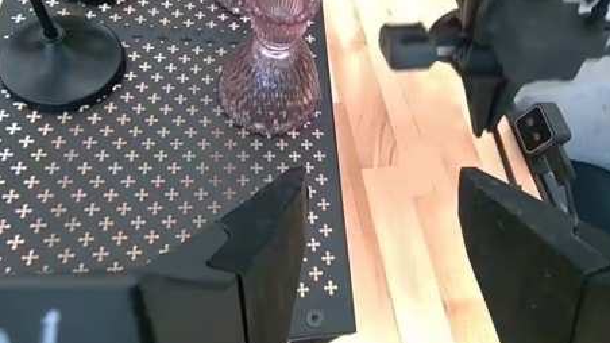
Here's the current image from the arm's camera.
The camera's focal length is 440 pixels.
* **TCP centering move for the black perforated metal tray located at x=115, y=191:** left 5.5 in, down 2.7 in
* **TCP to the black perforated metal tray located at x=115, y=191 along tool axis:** 4.6 in
